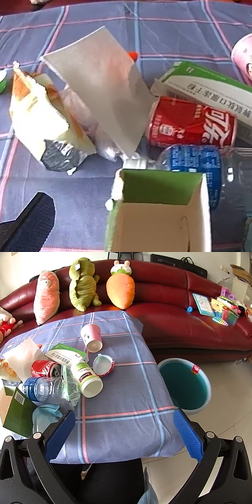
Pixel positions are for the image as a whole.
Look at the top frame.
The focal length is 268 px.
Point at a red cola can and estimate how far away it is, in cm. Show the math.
Pixel: (190, 128)
Edges: (150, 118), (234, 137)
Size in pixels = √((234 - 150)² + (137 - 118)²) = 86 px
Physical size ≈ 9.0 cm
Distance = focal length · physical size / size in pixels = 268 · 9.0 / 86 = 28.0 cm
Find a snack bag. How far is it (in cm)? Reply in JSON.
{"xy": [42, 119], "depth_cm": 20.5}
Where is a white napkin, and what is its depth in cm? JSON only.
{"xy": [99, 84], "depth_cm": 29.0}
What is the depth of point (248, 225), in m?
0.205
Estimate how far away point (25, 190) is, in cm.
25.9
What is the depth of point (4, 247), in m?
0.068
